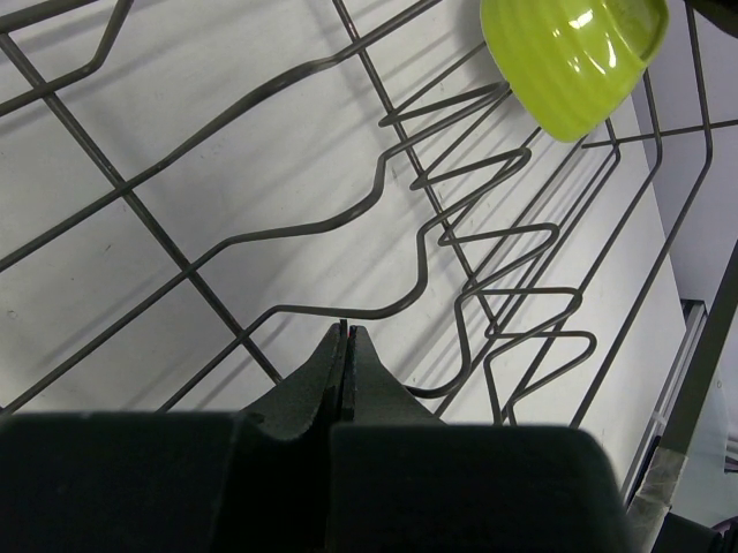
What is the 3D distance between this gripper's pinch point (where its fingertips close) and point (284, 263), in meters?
0.056

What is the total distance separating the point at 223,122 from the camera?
170mm

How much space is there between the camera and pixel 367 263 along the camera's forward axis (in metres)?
0.219

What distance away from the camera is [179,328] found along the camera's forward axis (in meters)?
0.164

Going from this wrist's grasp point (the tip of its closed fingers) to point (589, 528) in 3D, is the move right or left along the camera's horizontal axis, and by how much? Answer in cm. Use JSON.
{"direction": "right", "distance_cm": 2.0}

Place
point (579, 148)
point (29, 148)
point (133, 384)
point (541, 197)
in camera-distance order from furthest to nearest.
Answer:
point (579, 148)
point (541, 197)
point (133, 384)
point (29, 148)

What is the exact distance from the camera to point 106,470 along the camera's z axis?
0.031m

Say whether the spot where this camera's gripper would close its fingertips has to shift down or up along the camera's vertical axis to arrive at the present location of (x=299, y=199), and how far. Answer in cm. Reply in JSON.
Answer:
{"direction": "up", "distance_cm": 5.2}

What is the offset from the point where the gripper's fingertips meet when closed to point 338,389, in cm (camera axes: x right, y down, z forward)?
(0.0, 0.5, -5.8)

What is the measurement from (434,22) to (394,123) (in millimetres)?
66

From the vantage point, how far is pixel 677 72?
410 millimetres

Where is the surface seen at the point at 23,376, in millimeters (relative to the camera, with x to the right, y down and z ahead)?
(-105, 29, 136)

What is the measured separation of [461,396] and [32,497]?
25.8 centimetres

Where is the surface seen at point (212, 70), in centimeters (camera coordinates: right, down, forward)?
(-5.8, -7.8, 16.7)

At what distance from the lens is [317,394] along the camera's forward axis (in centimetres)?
8.8

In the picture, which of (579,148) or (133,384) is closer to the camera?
(133,384)

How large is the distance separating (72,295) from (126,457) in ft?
0.443

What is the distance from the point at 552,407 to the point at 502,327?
9.9 cm

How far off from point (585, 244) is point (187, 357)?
1.020 feet

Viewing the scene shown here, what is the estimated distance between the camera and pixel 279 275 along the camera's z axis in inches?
7.46

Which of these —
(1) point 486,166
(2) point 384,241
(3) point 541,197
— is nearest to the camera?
(2) point 384,241

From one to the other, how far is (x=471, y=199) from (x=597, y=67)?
88 mm

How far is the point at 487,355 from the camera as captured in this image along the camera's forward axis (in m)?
0.283

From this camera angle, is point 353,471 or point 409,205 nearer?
point 353,471

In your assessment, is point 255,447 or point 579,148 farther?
point 579,148

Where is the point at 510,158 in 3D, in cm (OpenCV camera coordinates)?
(9.1, -7.7, 28.6)

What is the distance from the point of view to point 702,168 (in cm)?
44.8
